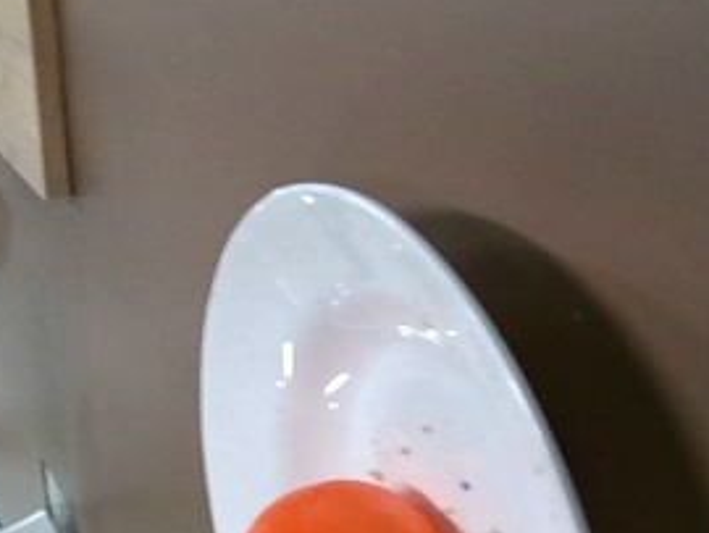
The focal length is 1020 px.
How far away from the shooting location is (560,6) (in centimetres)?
22.1

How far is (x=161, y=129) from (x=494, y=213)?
251 millimetres

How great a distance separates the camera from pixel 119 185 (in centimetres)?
53.5

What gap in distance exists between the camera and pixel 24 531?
2.724 feet

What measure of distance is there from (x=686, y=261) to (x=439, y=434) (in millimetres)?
106

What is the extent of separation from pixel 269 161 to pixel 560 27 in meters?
0.163

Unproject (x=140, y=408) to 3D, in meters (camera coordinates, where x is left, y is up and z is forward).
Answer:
(0.118, -0.079, 0.567)

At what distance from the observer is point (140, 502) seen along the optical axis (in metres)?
0.608

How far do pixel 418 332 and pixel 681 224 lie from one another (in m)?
0.092

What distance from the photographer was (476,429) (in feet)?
0.866

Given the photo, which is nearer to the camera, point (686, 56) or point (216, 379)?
point (686, 56)

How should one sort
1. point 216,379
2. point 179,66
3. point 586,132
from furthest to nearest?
point 179,66 > point 216,379 > point 586,132

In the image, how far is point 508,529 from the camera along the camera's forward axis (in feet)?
0.852

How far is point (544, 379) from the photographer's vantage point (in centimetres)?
24.3

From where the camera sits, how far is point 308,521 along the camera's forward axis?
27.6 centimetres

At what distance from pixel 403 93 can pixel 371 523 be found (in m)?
0.118

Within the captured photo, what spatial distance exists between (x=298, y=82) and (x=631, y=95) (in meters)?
0.154

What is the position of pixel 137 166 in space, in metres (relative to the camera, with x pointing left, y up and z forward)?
(0.104, 0.047, 0.503)

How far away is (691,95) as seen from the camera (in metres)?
0.192

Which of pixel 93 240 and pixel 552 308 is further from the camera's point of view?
pixel 93 240

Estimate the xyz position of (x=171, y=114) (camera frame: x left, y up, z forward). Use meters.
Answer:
(0.078, 0.065, 0.449)

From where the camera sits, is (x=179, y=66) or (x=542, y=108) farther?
(x=179, y=66)

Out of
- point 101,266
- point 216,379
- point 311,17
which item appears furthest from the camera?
point 101,266
